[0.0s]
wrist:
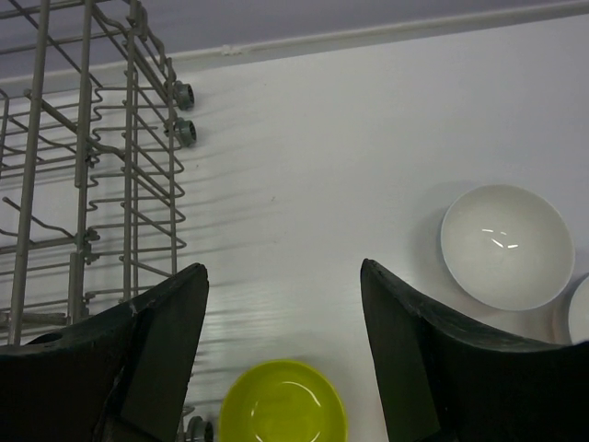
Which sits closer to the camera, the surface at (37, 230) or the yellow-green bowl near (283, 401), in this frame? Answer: yellow-green bowl near (283, 401)
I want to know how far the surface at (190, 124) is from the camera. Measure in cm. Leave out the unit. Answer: 43.1
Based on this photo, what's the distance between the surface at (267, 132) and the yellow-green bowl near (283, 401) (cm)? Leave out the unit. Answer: 29.8
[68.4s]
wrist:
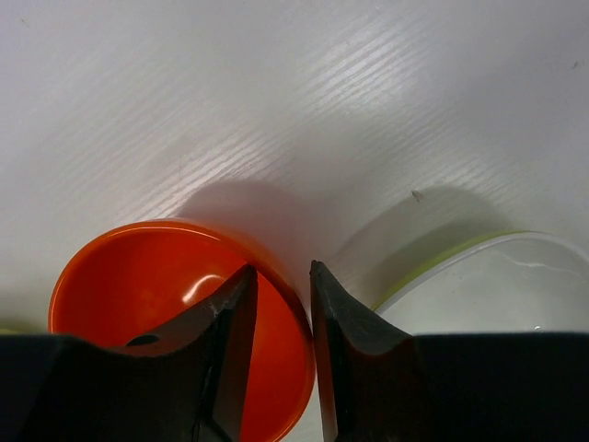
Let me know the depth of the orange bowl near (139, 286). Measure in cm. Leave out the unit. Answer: 17.8
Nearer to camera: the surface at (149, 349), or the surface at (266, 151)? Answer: surface at (149, 349)
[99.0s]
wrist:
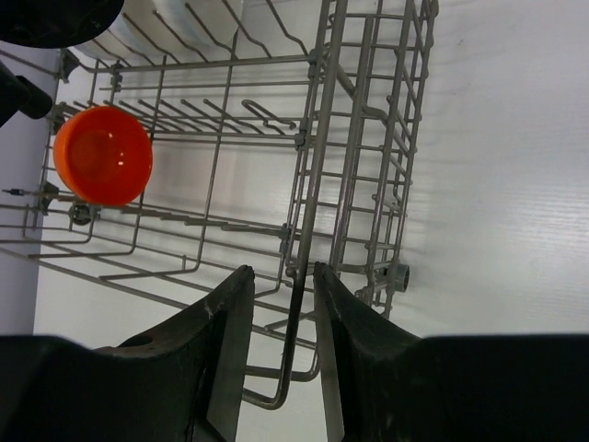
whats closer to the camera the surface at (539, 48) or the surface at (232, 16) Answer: surface at (539, 48)
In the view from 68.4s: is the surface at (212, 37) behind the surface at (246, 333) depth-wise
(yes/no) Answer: yes
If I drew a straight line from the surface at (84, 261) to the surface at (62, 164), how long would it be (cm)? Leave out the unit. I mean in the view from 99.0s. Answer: 23.1
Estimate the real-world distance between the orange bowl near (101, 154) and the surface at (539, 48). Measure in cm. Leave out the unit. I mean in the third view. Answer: 46.2
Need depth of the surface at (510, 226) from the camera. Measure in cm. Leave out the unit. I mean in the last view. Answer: 32.0
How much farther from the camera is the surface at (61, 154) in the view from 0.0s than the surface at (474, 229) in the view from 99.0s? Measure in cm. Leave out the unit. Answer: 10.4
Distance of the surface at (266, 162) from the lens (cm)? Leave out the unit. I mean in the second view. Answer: 17.5
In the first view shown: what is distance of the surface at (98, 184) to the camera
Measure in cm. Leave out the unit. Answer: 41.9
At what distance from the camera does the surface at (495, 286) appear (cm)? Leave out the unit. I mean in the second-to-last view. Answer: 17.4
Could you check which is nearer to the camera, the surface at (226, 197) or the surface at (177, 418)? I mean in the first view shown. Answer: surface at (177, 418)
